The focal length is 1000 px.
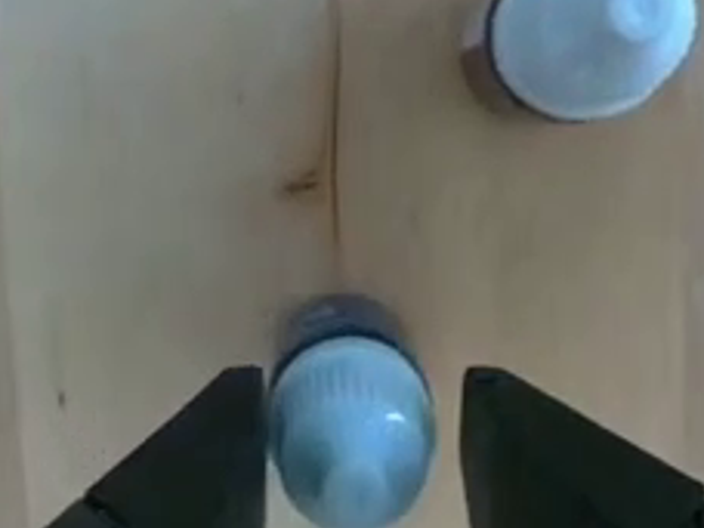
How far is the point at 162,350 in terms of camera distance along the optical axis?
13.4 cm

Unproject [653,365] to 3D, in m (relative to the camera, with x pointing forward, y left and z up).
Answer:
(0.136, -0.039, -0.013)

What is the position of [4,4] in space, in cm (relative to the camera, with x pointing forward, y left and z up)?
(12.8, 4.5, 3.4)

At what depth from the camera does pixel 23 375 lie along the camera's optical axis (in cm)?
13.5

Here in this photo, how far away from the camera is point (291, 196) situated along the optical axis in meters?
0.132

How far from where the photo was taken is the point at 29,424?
0.136 meters

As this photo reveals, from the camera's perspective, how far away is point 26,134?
0.428 feet

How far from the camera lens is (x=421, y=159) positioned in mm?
132

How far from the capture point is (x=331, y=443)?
0.096 meters

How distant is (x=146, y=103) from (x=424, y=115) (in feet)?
0.119

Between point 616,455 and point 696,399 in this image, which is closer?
point 616,455

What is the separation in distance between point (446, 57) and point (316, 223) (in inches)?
1.07

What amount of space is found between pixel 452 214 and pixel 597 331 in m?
0.025

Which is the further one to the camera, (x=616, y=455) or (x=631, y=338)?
(x=631, y=338)

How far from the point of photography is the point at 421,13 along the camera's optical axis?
0.130 metres

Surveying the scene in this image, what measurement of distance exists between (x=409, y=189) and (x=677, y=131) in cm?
3.5

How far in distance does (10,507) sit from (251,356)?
0.131 feet

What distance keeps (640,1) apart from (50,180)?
7.9 cm

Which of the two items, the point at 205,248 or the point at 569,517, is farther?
the point at 205,248

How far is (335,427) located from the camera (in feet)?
0.315

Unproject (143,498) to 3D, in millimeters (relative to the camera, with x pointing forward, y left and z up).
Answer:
(75, 16, -18)
